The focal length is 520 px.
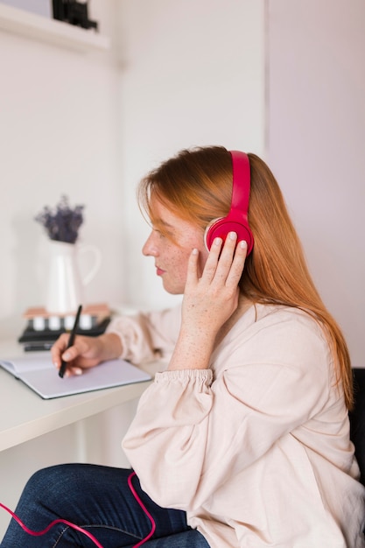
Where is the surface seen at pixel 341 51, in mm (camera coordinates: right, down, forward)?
(444, -621, 1455)

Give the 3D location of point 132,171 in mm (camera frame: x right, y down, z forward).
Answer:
(-183, -378, 1916)

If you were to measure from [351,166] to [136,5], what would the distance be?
37.4 inches

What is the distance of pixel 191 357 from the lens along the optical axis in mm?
888

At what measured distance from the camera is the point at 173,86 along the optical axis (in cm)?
170

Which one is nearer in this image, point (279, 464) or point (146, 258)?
point (279, 464)

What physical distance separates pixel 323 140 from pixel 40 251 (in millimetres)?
949

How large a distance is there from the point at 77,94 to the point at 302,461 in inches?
56.3

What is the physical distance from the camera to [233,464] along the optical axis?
2.54ft

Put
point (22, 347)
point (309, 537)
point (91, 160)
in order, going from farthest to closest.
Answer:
1. point (91, 160)
2. point (22, 347)
3. point (309, 537)

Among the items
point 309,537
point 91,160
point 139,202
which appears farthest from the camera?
point 91,160

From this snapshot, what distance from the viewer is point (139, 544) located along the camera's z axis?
913 millimetres

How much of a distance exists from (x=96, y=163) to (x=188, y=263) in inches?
41.0

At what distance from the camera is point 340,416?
88cm

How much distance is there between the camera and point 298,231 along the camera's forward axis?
1536mm

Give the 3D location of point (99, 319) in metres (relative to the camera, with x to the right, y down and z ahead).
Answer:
(-0.24, 0.13, 1.53)

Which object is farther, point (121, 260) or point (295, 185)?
point (121, 260)

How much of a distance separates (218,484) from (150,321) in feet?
2.12

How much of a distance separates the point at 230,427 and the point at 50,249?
3.17 feet

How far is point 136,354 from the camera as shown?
4.28 feet

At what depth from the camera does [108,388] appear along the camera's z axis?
3.62 feet

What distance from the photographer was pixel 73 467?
1021mm
